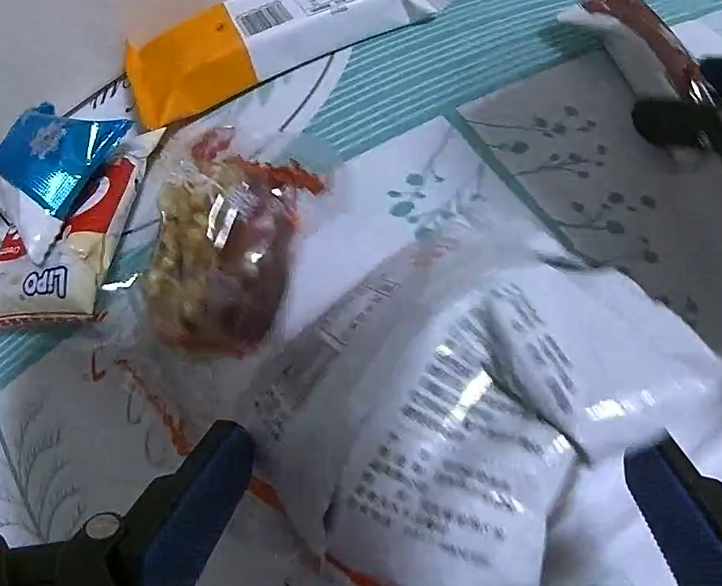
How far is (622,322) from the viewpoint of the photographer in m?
0.093

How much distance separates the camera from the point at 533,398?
0.277 feet

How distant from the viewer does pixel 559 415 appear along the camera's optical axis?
0.082 m

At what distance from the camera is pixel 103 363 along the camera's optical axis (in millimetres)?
147

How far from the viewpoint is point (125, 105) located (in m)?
0.181

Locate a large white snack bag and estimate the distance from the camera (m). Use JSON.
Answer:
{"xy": [458, 436], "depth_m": 0.085}

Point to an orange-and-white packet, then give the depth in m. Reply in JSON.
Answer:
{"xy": [271, 36], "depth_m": 0.160}

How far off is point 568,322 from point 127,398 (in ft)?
0.434

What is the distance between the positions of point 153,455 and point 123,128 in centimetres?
10.3

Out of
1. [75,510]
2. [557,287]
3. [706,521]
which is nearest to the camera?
[706,521]

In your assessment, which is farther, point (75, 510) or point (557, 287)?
point (75, 510)

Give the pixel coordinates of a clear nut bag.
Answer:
(222, 264)

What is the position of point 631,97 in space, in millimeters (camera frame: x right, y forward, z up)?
(107, 162, 80)

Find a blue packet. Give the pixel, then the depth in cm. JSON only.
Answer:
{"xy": [57, 153], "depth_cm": 13.0}

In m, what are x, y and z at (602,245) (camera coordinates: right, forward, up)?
(0.079, 0.144, 0.016)

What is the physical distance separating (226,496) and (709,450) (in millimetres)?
143

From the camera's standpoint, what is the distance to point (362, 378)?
9.5cm

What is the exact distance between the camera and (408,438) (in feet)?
0.282

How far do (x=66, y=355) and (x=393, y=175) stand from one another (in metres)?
0.132

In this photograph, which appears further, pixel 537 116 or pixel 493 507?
pixel 537 116

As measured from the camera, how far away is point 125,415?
141mm

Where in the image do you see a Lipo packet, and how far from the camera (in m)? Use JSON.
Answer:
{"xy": [57, 256], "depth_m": 0.132}
